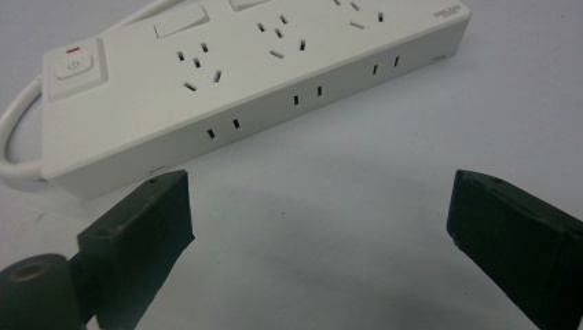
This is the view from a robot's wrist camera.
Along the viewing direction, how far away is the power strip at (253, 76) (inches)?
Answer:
5.4 inches
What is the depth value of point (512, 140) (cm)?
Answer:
13.7 centimeters
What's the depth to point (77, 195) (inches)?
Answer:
5.3 inches
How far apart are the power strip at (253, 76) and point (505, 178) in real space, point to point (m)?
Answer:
0.120 meters
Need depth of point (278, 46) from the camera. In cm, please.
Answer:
14.6 centimeters
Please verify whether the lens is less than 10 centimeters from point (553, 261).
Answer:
Yep
